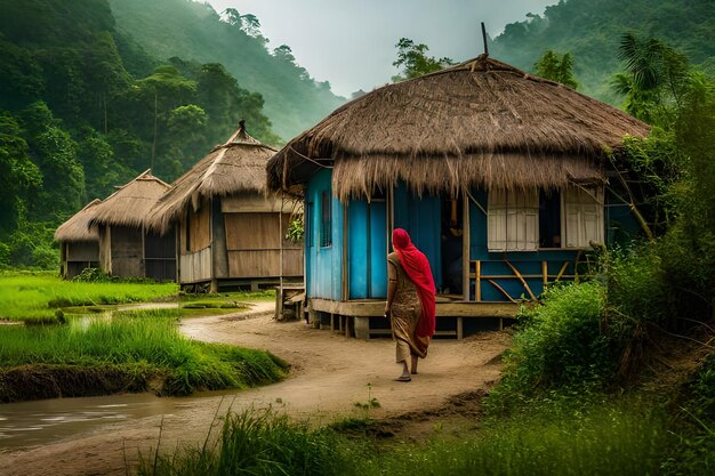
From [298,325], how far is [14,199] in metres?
25.6

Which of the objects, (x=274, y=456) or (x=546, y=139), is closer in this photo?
(x=274, y=456)

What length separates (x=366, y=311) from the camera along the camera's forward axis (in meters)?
11.8

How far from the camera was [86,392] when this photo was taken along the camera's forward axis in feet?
26.7

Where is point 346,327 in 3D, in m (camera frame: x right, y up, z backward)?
(-0.17, -1.37, -12.27)

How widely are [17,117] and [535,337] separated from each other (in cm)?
3808

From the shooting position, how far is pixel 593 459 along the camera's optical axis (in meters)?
4.01

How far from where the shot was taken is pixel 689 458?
3938 millimetres

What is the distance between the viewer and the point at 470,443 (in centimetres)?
457

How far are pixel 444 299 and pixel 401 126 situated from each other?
268 centimetres

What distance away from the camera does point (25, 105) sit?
4244 cm

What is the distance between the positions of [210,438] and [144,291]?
16.3 metres

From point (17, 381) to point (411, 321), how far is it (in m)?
3.98

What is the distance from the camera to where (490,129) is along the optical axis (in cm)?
1179

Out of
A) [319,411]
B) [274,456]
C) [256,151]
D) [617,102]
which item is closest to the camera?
[274,456]

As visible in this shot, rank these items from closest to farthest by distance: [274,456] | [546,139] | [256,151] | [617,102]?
[274,456] < [546,139] < [256,151] < [617,102]

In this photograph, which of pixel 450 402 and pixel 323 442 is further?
pixel 450 402

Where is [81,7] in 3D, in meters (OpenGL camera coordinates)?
(-18.65, 15.60, -54.06)

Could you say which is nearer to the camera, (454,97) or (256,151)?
(454,97)

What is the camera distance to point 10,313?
12523 millimetres

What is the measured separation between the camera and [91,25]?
176ft

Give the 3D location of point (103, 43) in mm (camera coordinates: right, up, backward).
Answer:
(-16049, 12262, -50500)

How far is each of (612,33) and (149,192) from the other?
27043mm
